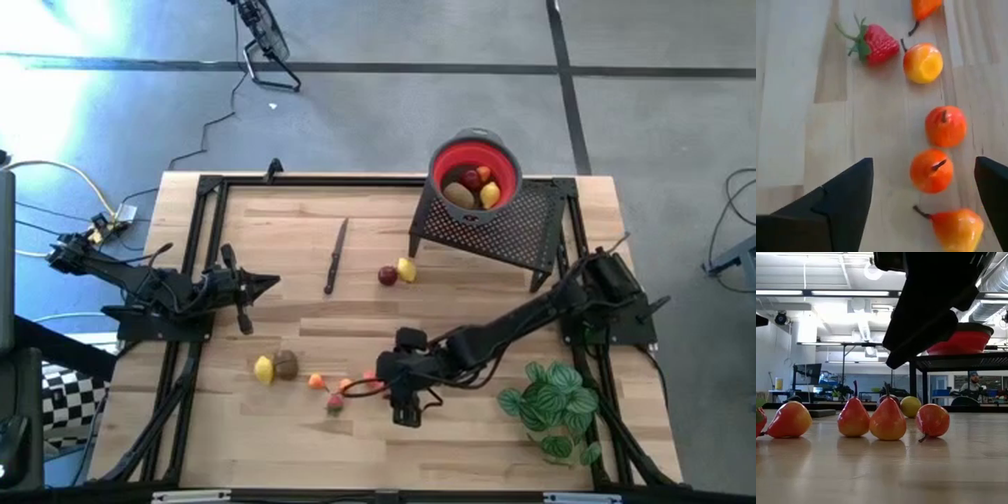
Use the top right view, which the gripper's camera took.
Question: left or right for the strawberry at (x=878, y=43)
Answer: Left

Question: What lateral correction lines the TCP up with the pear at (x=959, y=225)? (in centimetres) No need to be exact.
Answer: 2cm to the right

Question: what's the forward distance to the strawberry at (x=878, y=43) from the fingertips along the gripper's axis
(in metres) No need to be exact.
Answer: ~0.10m

